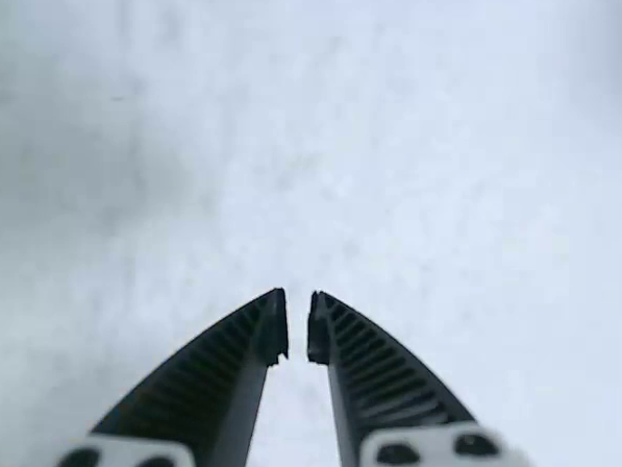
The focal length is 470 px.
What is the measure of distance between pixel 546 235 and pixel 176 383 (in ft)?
0.642

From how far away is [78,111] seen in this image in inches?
6.70

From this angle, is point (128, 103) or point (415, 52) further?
point (415, 52)

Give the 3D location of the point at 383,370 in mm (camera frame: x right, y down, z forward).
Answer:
(15, 29, 100)

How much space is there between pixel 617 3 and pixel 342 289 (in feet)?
0.639

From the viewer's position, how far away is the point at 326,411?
0.669 ft

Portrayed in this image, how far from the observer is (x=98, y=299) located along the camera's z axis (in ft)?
0.583

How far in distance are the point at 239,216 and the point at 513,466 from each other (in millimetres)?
138

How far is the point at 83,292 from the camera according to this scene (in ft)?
0.577

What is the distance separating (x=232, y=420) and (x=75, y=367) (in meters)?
0.115

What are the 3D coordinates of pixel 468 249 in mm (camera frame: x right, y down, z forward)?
(73, 7, 217)

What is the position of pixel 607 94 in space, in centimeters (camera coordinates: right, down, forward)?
(14.4, -6.8, 22.9)

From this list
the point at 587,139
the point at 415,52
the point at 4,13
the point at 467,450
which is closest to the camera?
the point at 467,450

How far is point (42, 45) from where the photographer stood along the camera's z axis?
0.165m

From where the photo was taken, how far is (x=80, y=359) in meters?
0.178

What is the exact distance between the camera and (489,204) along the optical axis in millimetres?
217

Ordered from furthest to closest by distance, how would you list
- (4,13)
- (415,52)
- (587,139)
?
1. (587,139)
2. (415,52)
3. (4,13)

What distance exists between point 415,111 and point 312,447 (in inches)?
6.00

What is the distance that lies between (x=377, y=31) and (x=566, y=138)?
10.6 centimetres

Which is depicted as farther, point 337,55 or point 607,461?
point 607,461

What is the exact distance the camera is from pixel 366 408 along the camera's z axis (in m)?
0.090

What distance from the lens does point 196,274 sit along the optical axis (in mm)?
187

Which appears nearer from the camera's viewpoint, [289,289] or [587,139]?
[289,289]
